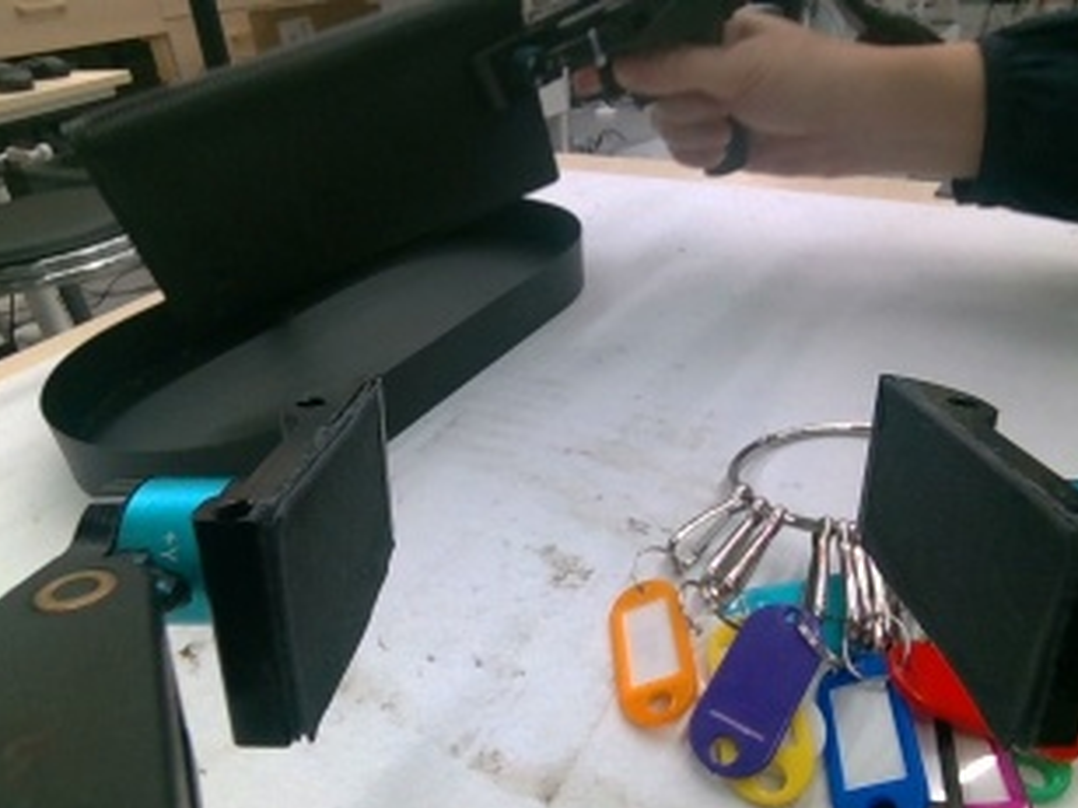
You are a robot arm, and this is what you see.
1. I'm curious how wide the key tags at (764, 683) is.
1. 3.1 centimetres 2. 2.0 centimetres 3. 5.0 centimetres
2
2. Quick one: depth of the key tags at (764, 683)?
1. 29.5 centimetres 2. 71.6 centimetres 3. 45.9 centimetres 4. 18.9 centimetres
4
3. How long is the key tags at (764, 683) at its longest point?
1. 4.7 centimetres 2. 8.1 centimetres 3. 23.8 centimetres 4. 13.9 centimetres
1
